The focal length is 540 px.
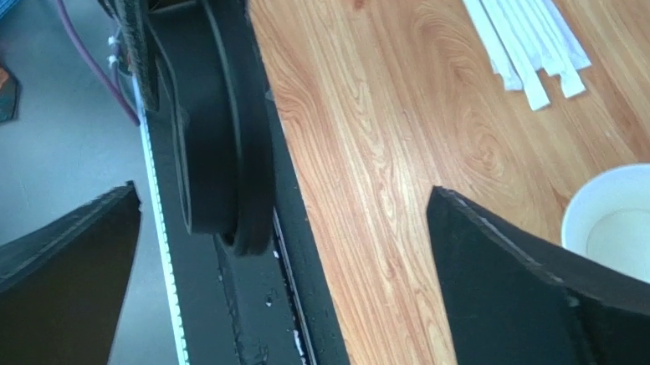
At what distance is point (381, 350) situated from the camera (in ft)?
1.496

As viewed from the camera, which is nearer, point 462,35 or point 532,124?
point 532,124

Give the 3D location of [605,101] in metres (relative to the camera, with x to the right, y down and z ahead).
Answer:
(0.212, -0.063, 0.422)

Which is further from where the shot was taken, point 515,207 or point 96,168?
point 96,168

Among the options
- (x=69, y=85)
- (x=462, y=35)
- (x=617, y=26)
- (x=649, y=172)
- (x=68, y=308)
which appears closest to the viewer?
(x=68, y=308)

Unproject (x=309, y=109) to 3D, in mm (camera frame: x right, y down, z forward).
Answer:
(-16, -72, 525)

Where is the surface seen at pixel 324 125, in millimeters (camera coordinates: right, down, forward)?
(-2, -55, 515)

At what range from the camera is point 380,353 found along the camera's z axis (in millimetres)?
455

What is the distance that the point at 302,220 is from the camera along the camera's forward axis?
0.509 m

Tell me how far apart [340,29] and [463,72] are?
0.433 ft

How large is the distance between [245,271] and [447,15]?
302mm

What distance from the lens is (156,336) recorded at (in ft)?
1.767

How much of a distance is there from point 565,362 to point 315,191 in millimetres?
427

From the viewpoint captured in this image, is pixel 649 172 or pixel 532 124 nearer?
pixel 649 172

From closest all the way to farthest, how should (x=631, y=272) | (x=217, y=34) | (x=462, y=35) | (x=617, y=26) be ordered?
(x=217, y=34), (x=631, y=272), (x=617, y=26), (x=462, y=35)

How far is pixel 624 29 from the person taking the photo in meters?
0.425

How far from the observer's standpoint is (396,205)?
1.551 ft

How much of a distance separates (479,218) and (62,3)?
2.448 ft

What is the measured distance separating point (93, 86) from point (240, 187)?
23.25 inches

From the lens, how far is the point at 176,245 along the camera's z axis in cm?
55.0

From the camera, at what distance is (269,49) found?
559 mm

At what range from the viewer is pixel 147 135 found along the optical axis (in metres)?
0.596

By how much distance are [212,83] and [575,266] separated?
0.092 metres
